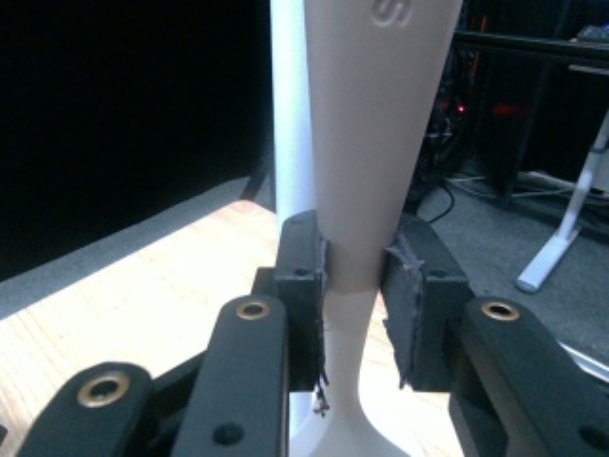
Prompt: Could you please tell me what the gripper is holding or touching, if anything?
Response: A pale, smooth, tapered object.

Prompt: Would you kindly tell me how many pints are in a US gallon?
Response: There are eight US pints in one US gallon.

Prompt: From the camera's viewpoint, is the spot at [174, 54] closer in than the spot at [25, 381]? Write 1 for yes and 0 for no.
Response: 0

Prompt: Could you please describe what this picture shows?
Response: A dark two-fingered gripper is closed around a pale, tapered object above a light wooden surface, with a dark backdrop, grey carpet and some cables behind it.

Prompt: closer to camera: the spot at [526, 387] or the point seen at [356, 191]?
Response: spot at [526, 387]

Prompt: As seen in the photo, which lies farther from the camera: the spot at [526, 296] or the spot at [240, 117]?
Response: spot at [240, 117]

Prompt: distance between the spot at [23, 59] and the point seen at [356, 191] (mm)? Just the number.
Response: 1321

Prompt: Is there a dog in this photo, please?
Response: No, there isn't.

